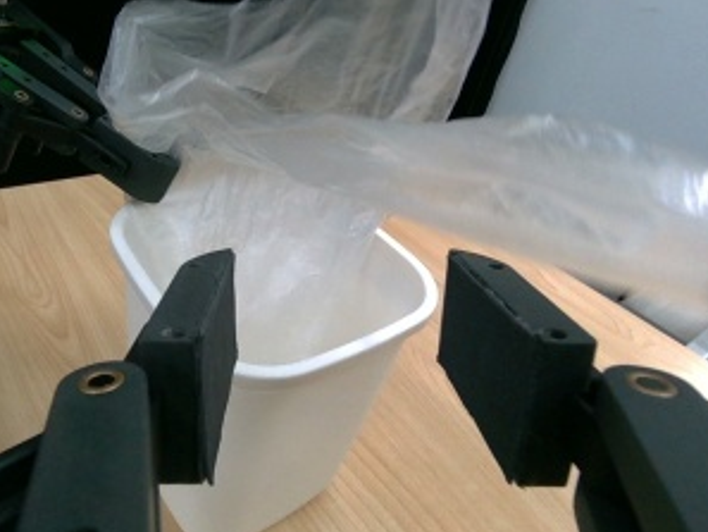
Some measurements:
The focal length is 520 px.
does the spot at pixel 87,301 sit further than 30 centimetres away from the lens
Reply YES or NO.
YES
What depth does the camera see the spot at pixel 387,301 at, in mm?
261 millimetres
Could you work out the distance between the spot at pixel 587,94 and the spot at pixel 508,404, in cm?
190.4 centimetres
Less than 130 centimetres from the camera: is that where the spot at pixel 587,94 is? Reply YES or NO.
NO
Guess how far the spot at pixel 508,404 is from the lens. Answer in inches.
3.2 inches
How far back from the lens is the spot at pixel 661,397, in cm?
6.8 centimetres
